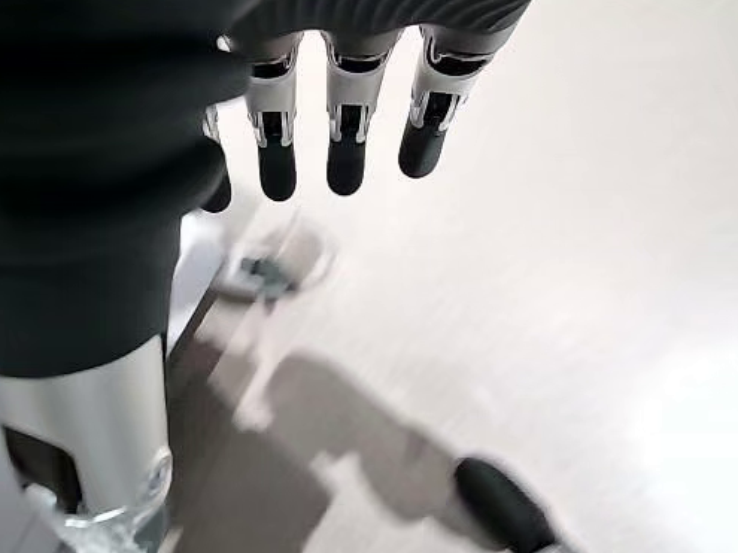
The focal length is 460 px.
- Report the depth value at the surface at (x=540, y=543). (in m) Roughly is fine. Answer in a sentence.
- The surface at (x=540, y=543) sits 0.51 meters from the camera.
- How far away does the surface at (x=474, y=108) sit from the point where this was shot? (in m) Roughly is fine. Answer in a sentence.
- The distance between the lens and the surface at (x=474, y=108) is 0.69 meters.
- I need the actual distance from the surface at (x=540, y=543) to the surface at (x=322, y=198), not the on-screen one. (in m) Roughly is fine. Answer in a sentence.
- As the crow flies, the surface at (x=540, y=543) to the surface at (x=322, y=198) is 0.54 meters.
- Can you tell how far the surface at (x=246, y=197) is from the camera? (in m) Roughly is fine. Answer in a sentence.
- The distance from the camera to the surface at (x=246, y=197) is 0.74 meters.
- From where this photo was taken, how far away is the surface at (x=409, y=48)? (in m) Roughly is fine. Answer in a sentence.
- By my estimate, the surface at (x=409, y=48) is 0.74 meters from the camera.
